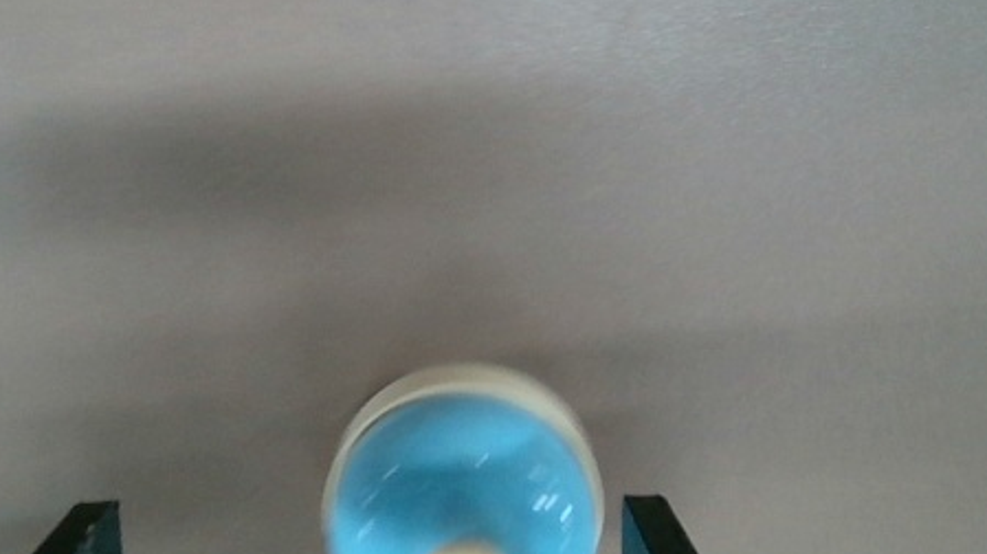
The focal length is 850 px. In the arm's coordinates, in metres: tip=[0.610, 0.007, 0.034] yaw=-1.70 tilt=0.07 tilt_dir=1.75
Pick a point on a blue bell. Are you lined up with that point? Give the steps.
Blue bell: pixel (464, 519)
Going straight down, the gripper lands at: (377, 486)
Error right in the image ≈ 0.018 m
Error up in the image ≈ -0.005 m
Image right, in the arm's axes = (cos(yaw), sin(yaw)) = (cos(-1.70), sin(-1.70)) = (-0.129, -0.992)
Image up, in the arm's axes = (-sin(yaw), cos(yaw)) = (0.992, -0.129)
Move = error right * image right + error up * image up = 0.018 * (-0.129, -0.992) + (-0.005) * (0.992, -0.129) = (-0.007, -0.017) m
New position = tip + move = (0.610, 0.007) + (-0.007, -0.017) = (0.603, -0.010) m
Distance to move = sqrt((-0.007)^2 + (-0.017)^2) = 0.018 m
Lined up (within 0.02 m)? 0.018 < 0.02, so yes
